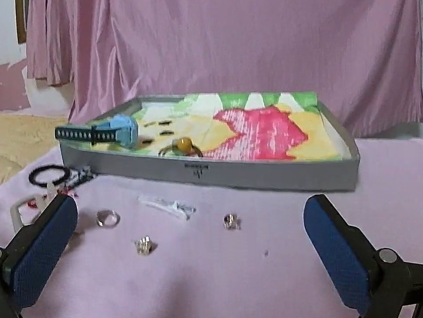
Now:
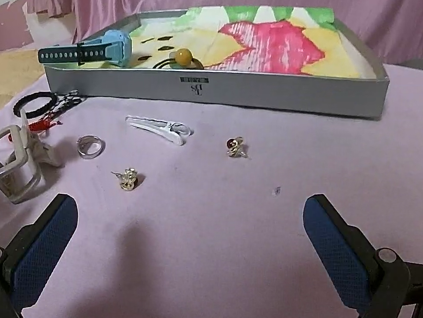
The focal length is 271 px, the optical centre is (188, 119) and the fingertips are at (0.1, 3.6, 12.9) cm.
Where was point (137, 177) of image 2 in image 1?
[151, 245]
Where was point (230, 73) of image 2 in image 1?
[226, 161]
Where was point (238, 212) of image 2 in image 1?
[235, 271]
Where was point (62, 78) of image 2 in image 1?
[76, 156]
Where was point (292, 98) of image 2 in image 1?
[278, 180]
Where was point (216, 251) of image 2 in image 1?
[220, 300]
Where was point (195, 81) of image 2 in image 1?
[196, 167]
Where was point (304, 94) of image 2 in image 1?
[288, 175]
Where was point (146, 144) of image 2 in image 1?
[156, 218]
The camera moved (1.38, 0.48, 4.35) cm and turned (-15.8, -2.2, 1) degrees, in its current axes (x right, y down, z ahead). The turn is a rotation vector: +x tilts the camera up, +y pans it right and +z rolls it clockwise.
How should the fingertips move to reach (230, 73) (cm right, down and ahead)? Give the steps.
In image 1: (226, 161)
Lens distortion: too large to triangulate
Estimated depth ≈ 20.4 cm
Right of the camera = (x - centre x) × depth / focal length = (230 - 188) × 20.4 / 271 = 3.2 cm
Down from the camera = (y - centre y) × depth / focal length = (73 - 119) × 20.4 / 271 = -3.5 cm
From the fingertips = (right, down, depth) - fingertips = (3.2, -3.5, 20.4) - (0.1, 3.6, 12.9) = (3.1, -7.1, 7.5) cm
Between the fingers? no
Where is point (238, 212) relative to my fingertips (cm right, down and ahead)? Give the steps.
In image 1: (235, 271)
Lens distortion: too large to triangulate
Estimated depth ≈ 14.3 cm
Right of the camera ≈ 2.8 cm
Down from the camera ≈ 5.2 cm
From the fingertips = (right, down, depth) - fingertips = (2.8, 5.2, 14.3) - (0.1, 3.6, 12.9) = (2.7, 1.6, 1.4) cm
Between the fingers? no
